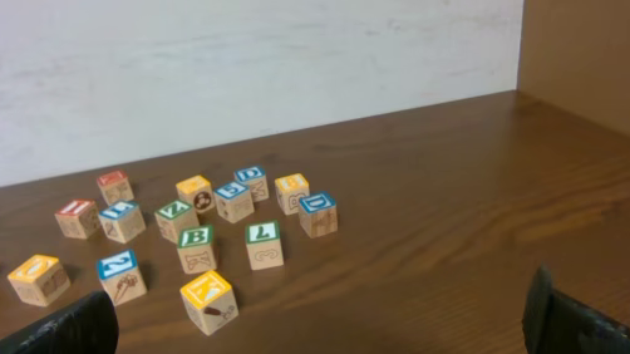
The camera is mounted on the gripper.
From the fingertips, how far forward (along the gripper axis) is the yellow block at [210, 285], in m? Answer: 0.177 m
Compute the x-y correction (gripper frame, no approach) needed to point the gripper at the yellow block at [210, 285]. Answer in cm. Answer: left by 8.2 cm, then down by 13.0 cm
